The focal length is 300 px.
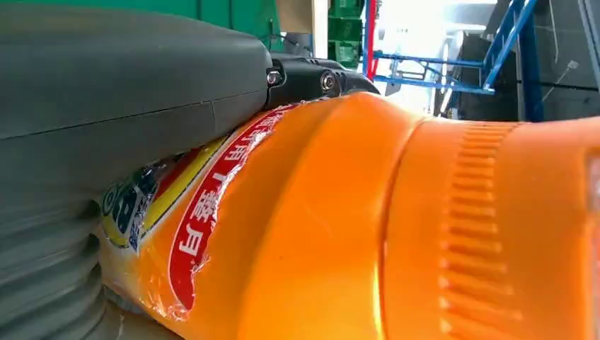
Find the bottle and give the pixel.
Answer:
[319,227]

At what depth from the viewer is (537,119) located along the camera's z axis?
383.7cm
